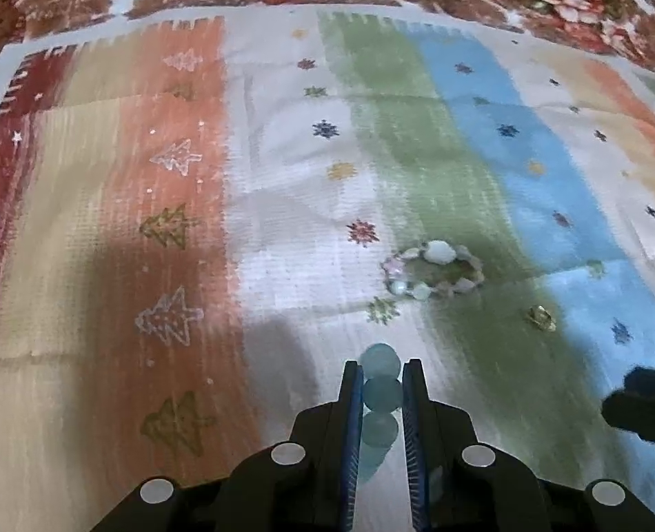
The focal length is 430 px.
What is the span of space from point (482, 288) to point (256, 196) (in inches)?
6.92

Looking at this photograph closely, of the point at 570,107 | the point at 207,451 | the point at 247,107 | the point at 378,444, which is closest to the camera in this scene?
the point at 378,444

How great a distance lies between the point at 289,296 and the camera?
26.3 centimetres

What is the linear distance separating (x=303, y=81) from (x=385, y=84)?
84 mm

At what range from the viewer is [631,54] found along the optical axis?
2.163 feet

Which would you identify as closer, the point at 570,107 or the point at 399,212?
the point at 399,212

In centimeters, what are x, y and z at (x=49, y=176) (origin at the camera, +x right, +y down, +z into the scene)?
(-23.3, -7.4, 29.3)

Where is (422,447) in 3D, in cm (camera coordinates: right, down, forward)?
(1.8, 3.7, 7.8)

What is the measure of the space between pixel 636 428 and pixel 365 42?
466mm

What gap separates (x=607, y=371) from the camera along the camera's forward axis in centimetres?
25.6

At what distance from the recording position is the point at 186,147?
32.2 centimetres

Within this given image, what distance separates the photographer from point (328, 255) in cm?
28.3

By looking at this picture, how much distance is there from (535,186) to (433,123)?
11.5 cm

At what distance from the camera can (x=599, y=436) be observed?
8.91 inches

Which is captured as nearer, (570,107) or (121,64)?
(121,64)

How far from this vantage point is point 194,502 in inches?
2.73

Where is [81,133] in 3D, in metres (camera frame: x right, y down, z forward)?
(-0.222, -0.116, 0.318)

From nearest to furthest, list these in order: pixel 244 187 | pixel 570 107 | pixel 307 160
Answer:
1. pixel 244 187
2. pixel 307 160
3. pixel 570 107

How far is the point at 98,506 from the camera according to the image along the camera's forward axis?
176mm

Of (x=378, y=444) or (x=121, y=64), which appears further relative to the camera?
(x=121, y=64)

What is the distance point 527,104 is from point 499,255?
0.815 ft

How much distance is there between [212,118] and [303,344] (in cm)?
21.7

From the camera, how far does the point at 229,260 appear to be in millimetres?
270
